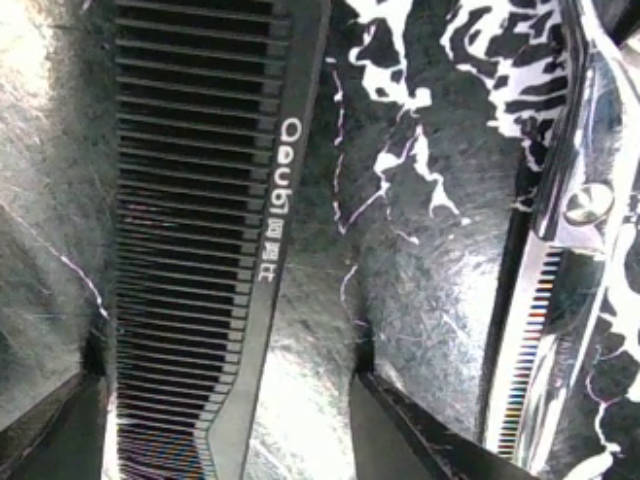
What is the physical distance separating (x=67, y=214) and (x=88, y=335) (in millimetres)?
27

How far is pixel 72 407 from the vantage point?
11.9 centimetres

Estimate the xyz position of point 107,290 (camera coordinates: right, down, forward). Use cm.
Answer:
(-3.8, 0.9, 13.3)

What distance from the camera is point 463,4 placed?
10.9 centimetres

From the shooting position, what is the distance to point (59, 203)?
122mm

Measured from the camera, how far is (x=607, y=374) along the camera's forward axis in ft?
0.502

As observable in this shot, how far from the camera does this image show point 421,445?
0.104m

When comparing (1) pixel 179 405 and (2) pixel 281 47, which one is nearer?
(2) pixel 281 47

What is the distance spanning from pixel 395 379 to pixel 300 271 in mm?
33

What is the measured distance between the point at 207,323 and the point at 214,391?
0.018 metres

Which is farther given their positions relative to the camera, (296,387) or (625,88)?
(296,387)

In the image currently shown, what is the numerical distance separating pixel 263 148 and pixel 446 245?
0.036 m

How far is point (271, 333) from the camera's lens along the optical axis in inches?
5.54

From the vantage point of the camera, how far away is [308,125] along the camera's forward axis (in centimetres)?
11.5

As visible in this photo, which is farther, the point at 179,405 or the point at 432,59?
the point at 179,405

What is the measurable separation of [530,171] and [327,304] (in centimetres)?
4.1

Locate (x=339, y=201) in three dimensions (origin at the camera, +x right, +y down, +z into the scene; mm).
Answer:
(3, -6, 125)

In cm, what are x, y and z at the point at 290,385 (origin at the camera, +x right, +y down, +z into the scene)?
(-0.6, 2.9, 14.9)

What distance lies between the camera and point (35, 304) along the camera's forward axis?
0.437 feet

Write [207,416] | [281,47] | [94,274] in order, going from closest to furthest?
[281,47], [94,274], [207,416]

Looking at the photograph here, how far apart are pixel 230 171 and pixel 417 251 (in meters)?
0.035

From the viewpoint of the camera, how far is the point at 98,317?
0.447 ft

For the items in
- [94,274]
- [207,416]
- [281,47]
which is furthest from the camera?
[207,416]
